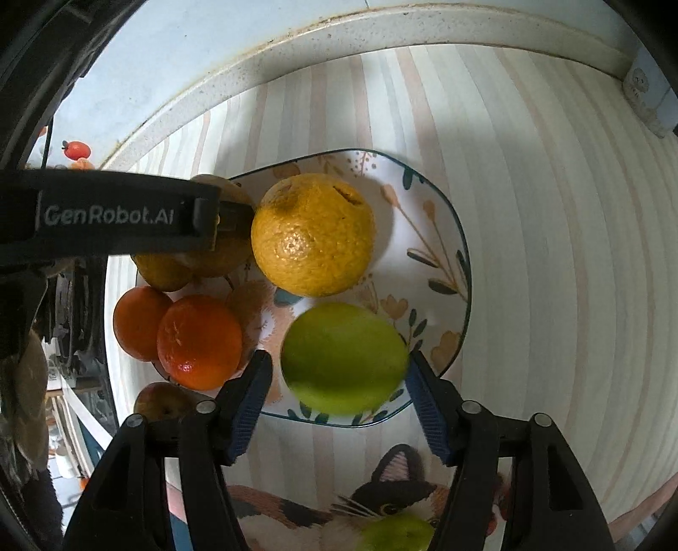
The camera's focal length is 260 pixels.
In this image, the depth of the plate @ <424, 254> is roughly 13.4 centimeters.
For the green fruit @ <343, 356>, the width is 5.2 centimeters.
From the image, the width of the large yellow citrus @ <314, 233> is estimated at 5.4 centimeters.
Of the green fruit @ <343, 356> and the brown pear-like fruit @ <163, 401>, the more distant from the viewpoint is the brown pear-like fruit.
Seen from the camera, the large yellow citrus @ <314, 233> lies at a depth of 9.9 centimeters.
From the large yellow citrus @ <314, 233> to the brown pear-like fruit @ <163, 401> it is 19.1 centimeters.
